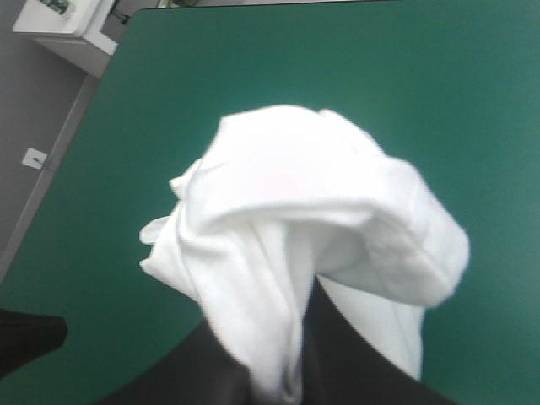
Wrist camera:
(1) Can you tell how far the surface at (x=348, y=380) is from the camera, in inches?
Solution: Estimated at 2.6 in.
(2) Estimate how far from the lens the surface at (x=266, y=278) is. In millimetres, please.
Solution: I'd say 106 mm.
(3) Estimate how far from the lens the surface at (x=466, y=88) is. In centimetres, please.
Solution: 35.8 cm or so.
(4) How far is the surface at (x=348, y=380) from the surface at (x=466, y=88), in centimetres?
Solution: 34.9 cm or so.
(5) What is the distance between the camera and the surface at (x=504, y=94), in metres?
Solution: That's 0.338 m.
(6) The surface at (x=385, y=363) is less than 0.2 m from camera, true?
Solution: yep
